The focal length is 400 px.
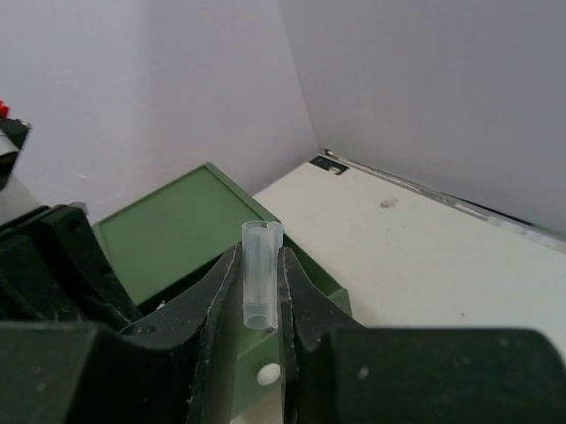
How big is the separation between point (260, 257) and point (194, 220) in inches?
13.37

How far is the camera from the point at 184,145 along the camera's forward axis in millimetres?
801

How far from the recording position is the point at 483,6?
0.494 meters

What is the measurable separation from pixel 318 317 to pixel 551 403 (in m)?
0.055

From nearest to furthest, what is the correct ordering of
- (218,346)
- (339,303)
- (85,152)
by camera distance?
(218,346), (339,303), (85,152)

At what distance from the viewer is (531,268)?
539 mm

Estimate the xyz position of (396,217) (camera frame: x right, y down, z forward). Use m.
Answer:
(0.198, 0.009, 0.697)

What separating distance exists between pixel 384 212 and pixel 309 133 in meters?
0.331

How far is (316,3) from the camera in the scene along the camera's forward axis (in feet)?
2.363

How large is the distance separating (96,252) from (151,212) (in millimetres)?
291

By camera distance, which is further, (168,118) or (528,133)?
(168,118)

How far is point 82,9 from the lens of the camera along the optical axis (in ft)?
2.041

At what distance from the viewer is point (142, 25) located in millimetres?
678

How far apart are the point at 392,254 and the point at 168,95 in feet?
1.630

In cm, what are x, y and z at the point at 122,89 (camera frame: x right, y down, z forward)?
(-28.4, -21.6, 69.9)

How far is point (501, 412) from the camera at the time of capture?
0.030 metres

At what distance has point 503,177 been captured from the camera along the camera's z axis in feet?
2.016

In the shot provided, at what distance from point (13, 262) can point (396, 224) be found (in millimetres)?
590

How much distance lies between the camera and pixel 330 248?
684 mm

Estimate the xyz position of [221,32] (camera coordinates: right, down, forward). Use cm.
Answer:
(-11.7, -34.3, 75.6)

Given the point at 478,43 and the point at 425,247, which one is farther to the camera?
the point at 425,247

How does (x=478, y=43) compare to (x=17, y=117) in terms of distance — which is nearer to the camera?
(x=478, y=43)

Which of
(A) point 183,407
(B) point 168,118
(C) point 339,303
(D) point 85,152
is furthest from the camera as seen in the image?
(B) point 168,118
